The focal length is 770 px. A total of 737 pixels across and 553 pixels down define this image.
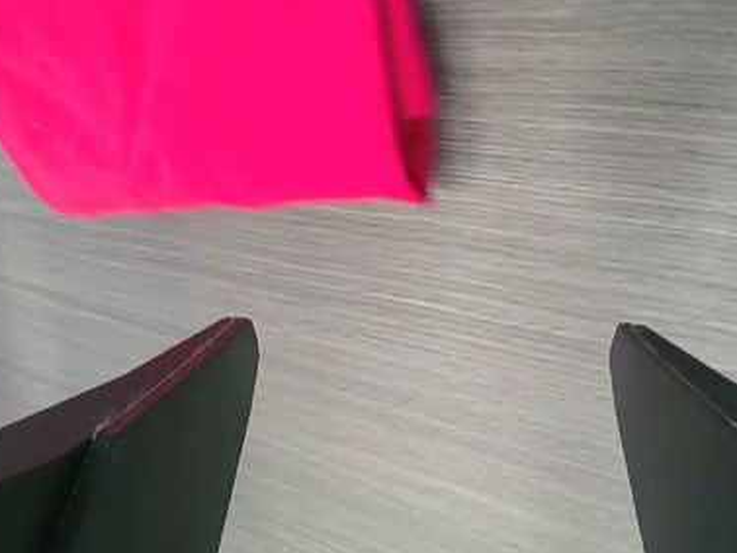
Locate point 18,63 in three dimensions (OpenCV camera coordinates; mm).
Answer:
(-154, -95, 350)

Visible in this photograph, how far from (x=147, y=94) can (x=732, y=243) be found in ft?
0.77

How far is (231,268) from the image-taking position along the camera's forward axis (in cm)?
38.0

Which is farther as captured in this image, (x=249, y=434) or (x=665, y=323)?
(x=249, y=434)

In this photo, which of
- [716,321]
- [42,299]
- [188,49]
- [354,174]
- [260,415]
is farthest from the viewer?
[42,299]

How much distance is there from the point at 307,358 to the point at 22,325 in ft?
0.84

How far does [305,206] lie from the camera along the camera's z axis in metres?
0.34

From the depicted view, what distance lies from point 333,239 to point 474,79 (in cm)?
9.9

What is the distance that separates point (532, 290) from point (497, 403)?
0.173 ft

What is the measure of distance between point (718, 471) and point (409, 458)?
0.26 metres

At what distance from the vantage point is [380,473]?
1.174 ft

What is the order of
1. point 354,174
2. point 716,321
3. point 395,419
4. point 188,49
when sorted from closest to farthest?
point 716,321 → point 354,174 → point 188,49 → point 395,419

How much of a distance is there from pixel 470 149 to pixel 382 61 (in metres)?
0.04

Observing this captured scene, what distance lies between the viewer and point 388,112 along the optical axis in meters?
0.27

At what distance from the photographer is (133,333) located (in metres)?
0.45

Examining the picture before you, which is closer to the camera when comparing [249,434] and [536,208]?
[536,208]

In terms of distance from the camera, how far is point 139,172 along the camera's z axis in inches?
13.60

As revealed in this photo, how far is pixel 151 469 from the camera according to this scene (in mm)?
102

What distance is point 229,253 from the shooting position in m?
0.38

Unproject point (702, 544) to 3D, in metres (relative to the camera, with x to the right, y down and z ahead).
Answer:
(0.043, 0.035, 0.096)

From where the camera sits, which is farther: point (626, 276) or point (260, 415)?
point (260, 415)

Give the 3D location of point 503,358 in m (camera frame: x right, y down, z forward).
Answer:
(0.053, 0.032, 0.296)

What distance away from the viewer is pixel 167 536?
0.356 feet
